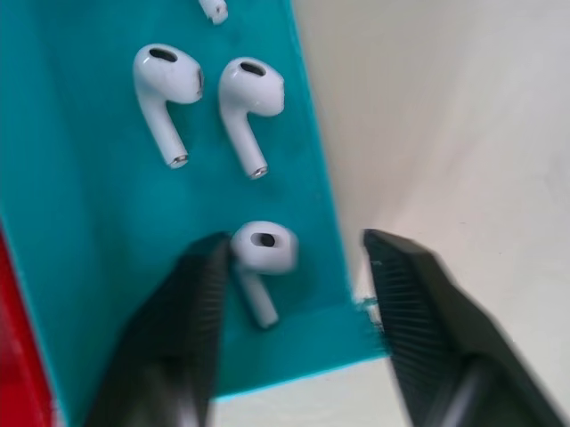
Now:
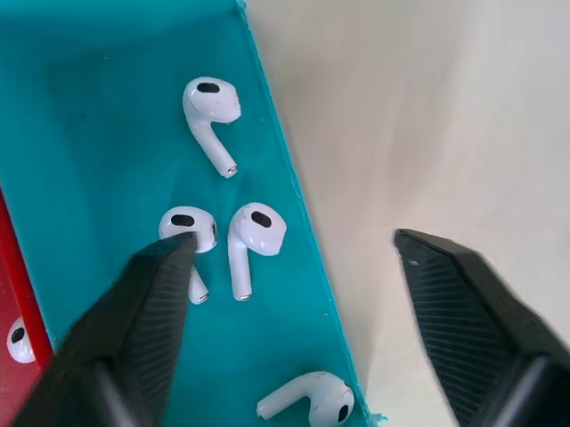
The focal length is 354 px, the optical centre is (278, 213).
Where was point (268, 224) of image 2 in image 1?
moved
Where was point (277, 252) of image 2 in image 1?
moved
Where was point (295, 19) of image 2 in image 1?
out of view
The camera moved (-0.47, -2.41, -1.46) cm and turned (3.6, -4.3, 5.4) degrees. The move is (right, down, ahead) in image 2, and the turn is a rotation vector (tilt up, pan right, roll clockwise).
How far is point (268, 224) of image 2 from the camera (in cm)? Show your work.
Same point in image 1: it moved, so can't triangulate
Estimated depth ≈ 13.6 cm
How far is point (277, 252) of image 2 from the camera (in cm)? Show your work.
Same point in image 1: it moved, so can't triangulate
Estimated depth ≈ 14.3 cm
